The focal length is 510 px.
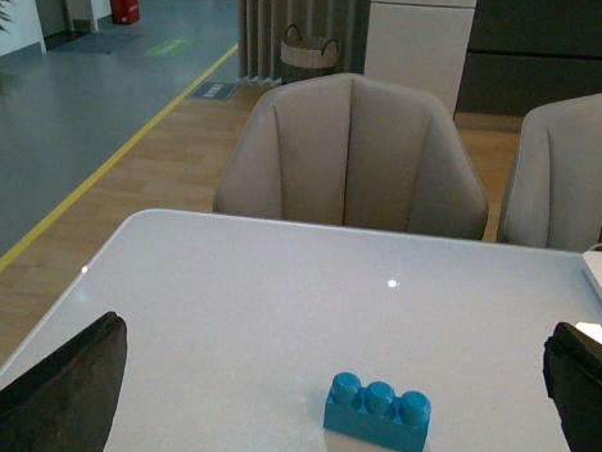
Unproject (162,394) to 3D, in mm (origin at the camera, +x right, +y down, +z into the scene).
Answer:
(-143, 174, 523)

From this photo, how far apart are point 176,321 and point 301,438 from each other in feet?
0.730

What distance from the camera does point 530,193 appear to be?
0.813 metres

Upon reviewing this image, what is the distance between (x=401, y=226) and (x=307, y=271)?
0.776 ft

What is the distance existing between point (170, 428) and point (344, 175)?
0.523 metres

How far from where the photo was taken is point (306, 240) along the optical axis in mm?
811

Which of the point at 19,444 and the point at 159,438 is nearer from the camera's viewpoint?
the point at 19,444

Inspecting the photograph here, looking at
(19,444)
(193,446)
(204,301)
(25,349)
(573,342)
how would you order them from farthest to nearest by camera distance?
(204,301), (25,349), (193,446), (573,342), (19,444)

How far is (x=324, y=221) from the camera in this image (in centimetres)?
91.1

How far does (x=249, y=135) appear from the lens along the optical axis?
852 millimetres

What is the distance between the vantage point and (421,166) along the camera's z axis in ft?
2.784

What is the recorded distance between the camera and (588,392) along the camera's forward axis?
8.7 centimetres

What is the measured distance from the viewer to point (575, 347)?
92 millimetres

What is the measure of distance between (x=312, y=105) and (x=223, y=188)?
203 mm

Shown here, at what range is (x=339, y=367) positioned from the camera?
562 mm

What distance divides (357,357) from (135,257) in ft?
1.179

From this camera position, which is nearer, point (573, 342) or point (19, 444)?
point (19, 444)

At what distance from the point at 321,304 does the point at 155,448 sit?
0.899 feet

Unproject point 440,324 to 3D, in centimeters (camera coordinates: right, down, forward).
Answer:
(17.4, 12.2, 64.1)

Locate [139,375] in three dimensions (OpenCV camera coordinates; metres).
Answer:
(-0.174, 0.161, 0.544)

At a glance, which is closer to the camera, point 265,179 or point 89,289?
point 89,289

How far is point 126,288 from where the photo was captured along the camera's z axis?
2.214 ft

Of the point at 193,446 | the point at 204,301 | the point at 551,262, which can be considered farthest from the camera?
the point at 551,262
